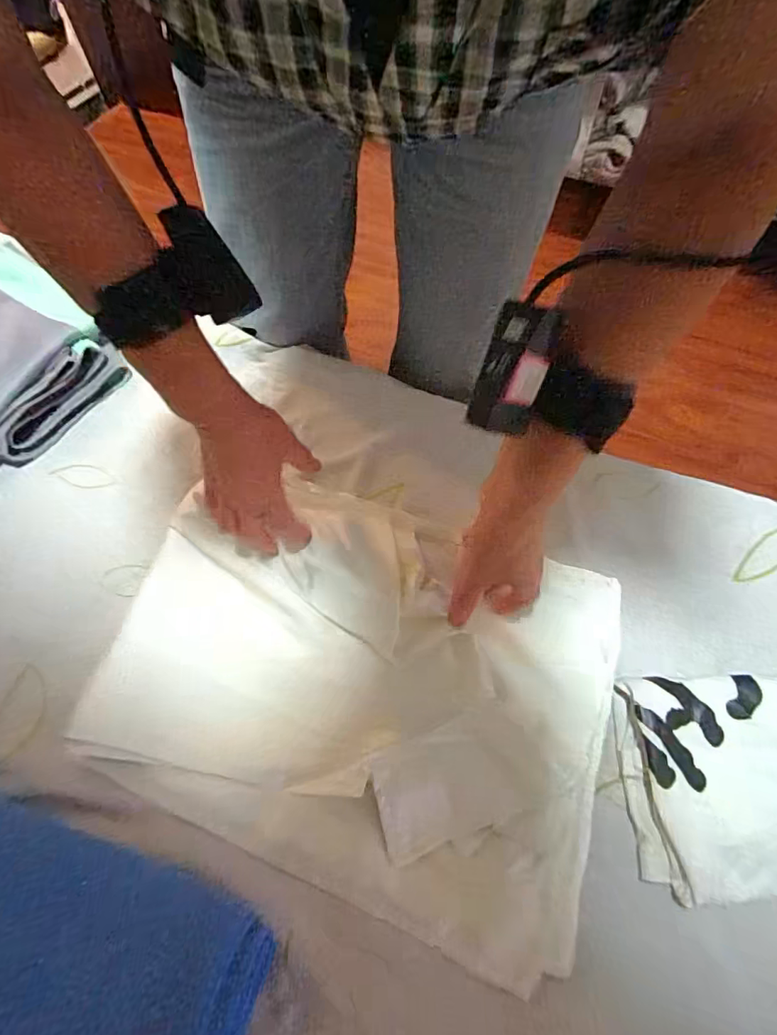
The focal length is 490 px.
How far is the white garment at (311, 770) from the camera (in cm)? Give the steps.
Edges: (80, 696), (575, 953)
Real span ≈ 43.9 cm
Apparent span = √((575 − 80)² + (953 − 696)²) = 558 px
Depth = focal length × real span ÷ apparent span = 490 × 43.9 ÷ 558 = 38.6 cm
